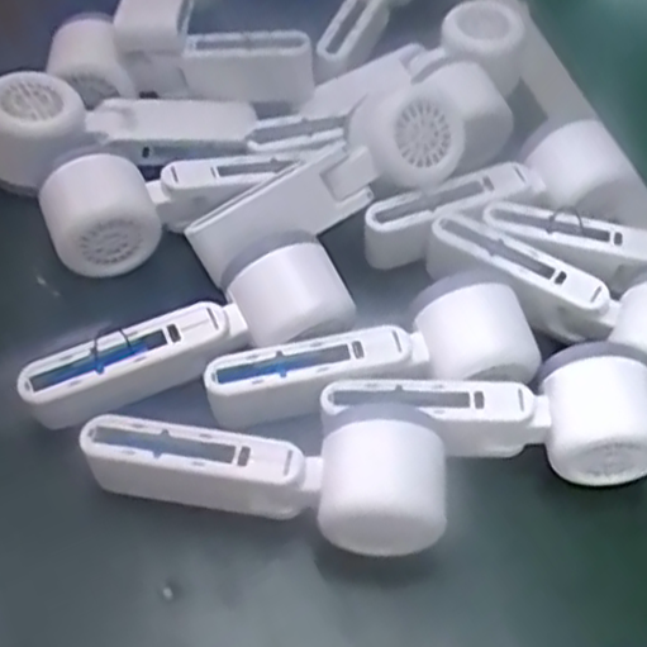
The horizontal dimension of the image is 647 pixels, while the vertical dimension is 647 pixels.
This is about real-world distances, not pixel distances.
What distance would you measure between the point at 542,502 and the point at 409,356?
100mm

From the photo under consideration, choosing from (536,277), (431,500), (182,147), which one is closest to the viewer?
(431,500)

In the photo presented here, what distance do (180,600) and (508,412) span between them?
17.5cm

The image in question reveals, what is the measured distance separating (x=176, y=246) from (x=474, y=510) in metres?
0.224

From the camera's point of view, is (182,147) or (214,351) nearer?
(214,351)

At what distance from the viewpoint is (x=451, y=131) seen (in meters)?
0.496

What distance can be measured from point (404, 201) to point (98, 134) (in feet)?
0.575

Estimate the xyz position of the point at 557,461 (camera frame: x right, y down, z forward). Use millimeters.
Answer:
(112, 66, 423)

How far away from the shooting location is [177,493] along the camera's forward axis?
1.370 ft

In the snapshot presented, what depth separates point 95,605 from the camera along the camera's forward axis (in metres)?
0.403

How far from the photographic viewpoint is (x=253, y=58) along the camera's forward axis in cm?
54.2

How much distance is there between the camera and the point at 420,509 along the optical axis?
1.311 feet

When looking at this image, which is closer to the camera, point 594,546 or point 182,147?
point 594,546

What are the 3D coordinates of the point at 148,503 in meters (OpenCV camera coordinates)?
(-0.082, 0.084, 0.424)

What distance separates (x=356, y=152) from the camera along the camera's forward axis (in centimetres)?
48.8

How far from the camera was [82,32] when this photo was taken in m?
0.502

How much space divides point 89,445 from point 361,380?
13.0 centimetres

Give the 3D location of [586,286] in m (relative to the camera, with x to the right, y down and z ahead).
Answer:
(0.138, -0.019, 0.461)

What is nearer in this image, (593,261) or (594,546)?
(594,546)

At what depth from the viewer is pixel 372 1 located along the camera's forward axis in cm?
60.2

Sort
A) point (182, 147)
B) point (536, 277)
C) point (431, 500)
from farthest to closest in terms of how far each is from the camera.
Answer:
point (182, 147) → point (536, 277) → point (431, 500)

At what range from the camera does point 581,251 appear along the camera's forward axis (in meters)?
0.487

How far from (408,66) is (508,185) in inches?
4.98
